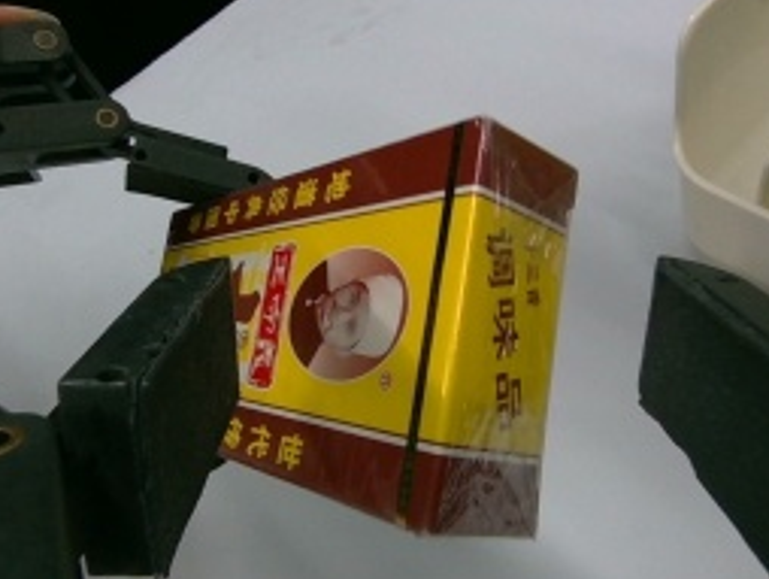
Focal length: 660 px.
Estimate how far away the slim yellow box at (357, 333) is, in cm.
10.7
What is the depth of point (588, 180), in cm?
29.4
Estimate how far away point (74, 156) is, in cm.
15.4
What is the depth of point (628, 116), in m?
0.309
